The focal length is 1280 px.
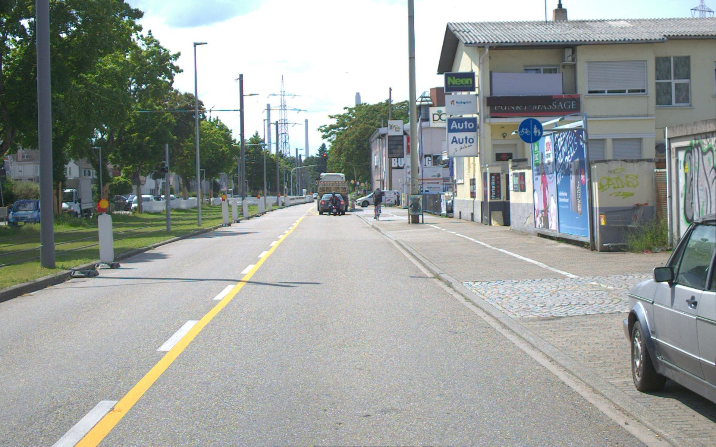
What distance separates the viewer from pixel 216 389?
9920 millimetres

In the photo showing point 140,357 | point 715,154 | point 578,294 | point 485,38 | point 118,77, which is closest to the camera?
point 140,357

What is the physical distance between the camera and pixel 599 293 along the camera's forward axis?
17.9 m

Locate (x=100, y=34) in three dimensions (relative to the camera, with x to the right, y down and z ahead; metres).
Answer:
(-10.67, -7.67, 53.45)

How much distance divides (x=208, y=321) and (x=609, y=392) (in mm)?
6013

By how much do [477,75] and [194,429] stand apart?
43982mm

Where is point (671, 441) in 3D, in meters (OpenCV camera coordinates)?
(1.98, 1.39, 7.99)

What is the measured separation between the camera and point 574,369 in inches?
439

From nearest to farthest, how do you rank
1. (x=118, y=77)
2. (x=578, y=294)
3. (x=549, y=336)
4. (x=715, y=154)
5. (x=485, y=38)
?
1. (x=549, y=336)
2. (x=578, y=294)
3. (x=715, y=154)
4. (x=485, y=38)
5. (x=118, y=77)

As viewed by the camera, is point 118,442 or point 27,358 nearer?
point 118,442

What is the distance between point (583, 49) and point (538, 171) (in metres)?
14.2

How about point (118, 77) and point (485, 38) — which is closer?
point (485, 38)

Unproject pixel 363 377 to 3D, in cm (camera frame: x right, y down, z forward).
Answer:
(6, 131, 1062)

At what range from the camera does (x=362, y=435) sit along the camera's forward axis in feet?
26.5

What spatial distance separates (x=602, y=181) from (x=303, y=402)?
21.3 m

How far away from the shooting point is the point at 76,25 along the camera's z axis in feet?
180

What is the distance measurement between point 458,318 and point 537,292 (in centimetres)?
339

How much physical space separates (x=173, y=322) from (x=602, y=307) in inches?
210

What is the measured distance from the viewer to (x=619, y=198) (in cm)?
2913

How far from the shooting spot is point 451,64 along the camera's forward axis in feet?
205

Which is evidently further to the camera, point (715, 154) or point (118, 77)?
point (118, 77)

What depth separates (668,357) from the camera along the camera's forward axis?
939 centimetres

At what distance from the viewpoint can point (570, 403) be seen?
30.9 ft
